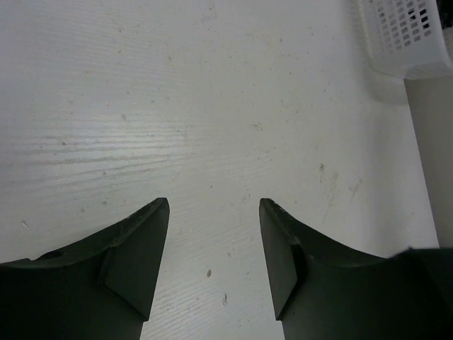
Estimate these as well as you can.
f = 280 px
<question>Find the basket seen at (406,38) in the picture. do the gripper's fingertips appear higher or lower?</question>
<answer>Lower.</answer>
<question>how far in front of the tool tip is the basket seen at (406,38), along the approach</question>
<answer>13.4 inches.</answer>
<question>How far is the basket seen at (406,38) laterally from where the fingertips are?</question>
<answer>11.3 inches right.</answer>
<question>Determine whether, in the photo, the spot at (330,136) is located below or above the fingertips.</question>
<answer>Above.</answer>
